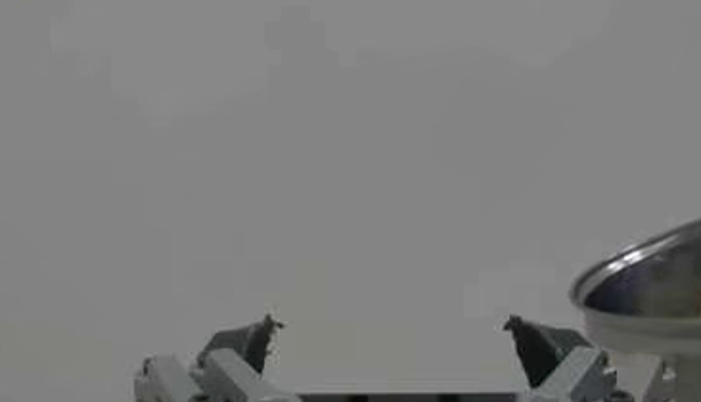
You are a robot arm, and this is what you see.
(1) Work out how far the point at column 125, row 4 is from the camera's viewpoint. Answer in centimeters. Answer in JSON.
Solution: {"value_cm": 58.8}
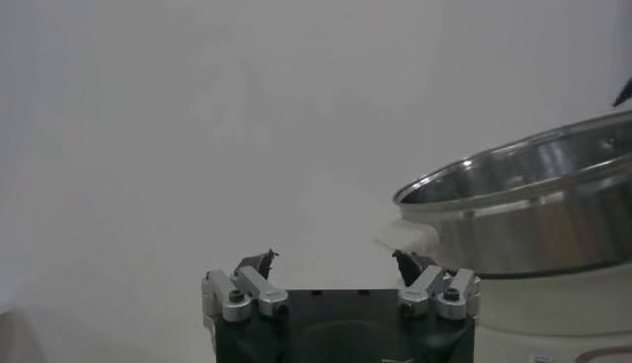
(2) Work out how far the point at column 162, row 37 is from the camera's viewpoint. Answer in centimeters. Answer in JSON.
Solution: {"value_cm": 55.3}
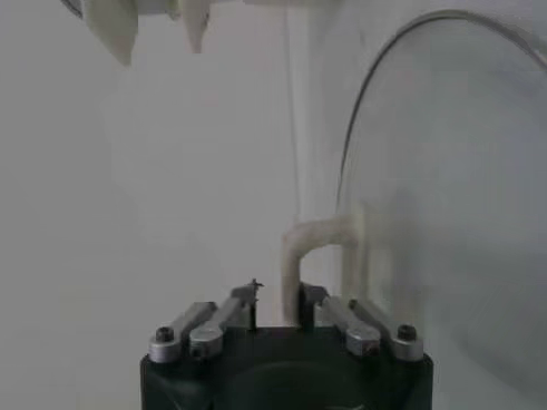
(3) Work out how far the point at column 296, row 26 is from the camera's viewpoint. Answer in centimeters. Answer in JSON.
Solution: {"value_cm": 51.0}
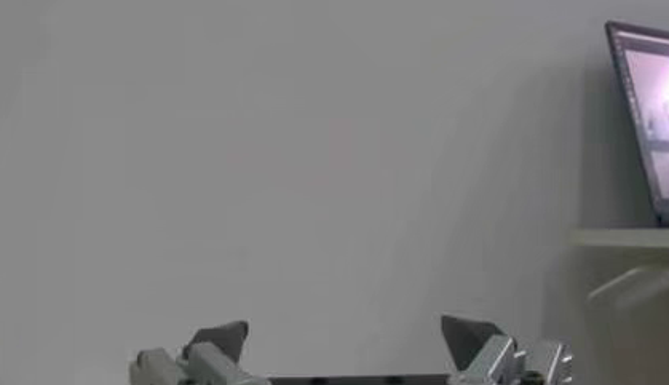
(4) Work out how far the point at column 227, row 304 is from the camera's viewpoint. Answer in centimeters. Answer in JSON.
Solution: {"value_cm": 52.0}
